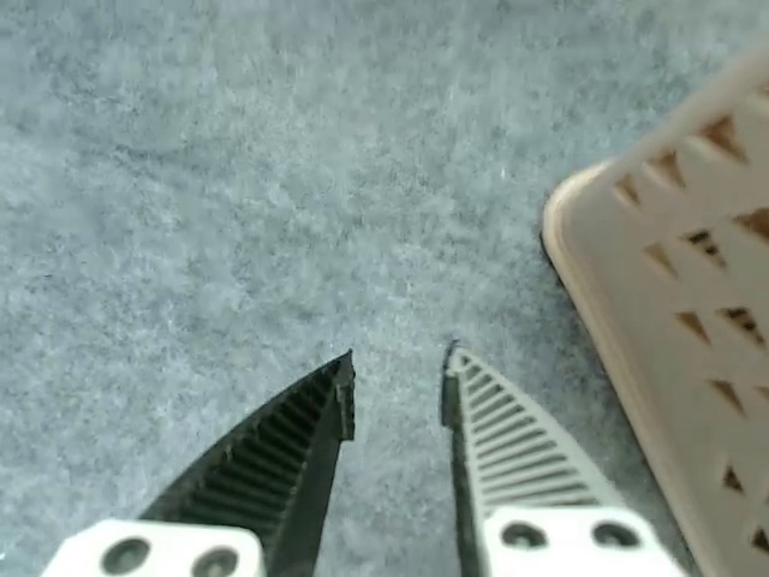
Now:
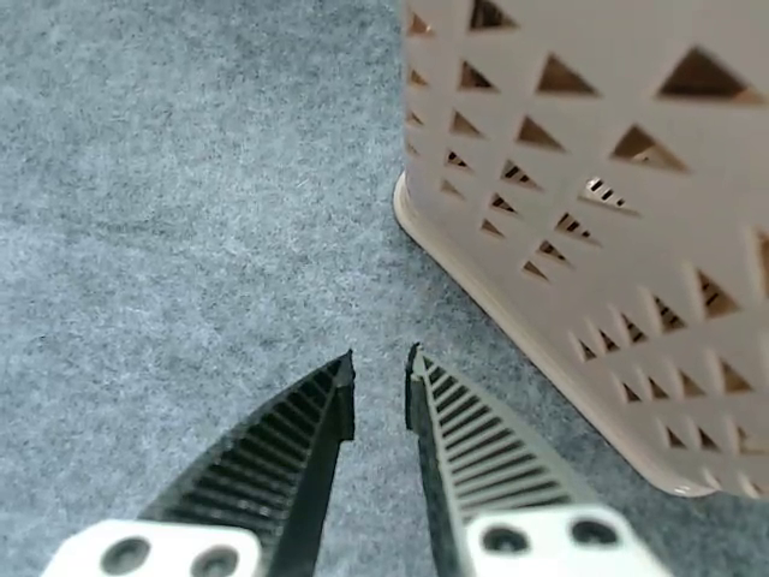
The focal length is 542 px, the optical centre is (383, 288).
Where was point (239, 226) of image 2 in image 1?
[286, 172]
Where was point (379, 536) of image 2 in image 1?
[408, 540]
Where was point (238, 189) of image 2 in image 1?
[289, 126]
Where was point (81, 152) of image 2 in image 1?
[102, 52]
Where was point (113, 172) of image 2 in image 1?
[141, 83]
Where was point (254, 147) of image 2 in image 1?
[311, 75]
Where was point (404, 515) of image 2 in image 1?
[438, 522]
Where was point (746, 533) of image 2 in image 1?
out of view
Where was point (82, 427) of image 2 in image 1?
[89, 383]
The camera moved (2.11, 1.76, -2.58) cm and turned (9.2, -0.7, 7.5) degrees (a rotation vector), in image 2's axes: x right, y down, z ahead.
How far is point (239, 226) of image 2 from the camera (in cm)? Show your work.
In image 1: (286, 172)
Lens distortion: small
Corrected for the turn = (286, 172) rotated by (-9.2, 0.7, -7.5) degrees = (286, 273)
Parallax in x = 286 - 239 = 47 px
Pixels from centre = 286 - 383 = -97 px
Depth = (focal length * move right - pixels from centre * move ahead) / parallax = (542 * 2.11 - (-97) * (-2.58)) / 47 = (1143.62 - 250.26) / 47 = 893.36 / 47 = 19.0 cm
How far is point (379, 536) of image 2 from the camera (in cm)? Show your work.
In image 1: (408, 540)
Lens distortion: small
Corrected for the turn = (408, 540) rotated by (-9.2, 0.7, -7.5) degrees = (459, 649)
Parallax in y = 649 - 536 = 113 px
Pixels from centre = 649 - 288 = 361 px
Depth = (focal length * move down - pixels from centre * move ahead) / parallax = (542 * 1.76 - 361 * (-2.58)) / 113 = (953.92 - (-931.38)) / 113 = 1885.3 / 113 = 16.7 cm
